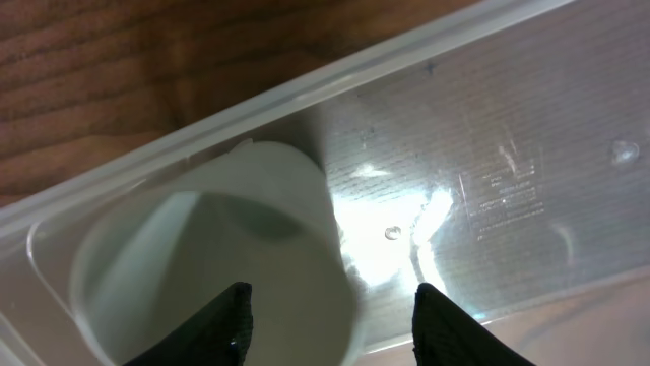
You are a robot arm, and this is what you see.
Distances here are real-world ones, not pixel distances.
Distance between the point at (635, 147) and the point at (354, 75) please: approx. 0.143 metres
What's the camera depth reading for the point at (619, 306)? approx. 0.199 metres
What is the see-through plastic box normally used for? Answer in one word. Storage
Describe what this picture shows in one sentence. Two black gripper fingertips reach over a clear plastic box holding a pale, round-rimmed hollow object, with a brown wood-grain surface beside it.
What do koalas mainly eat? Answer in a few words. Eucalyptus leaves
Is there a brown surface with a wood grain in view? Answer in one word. Yes
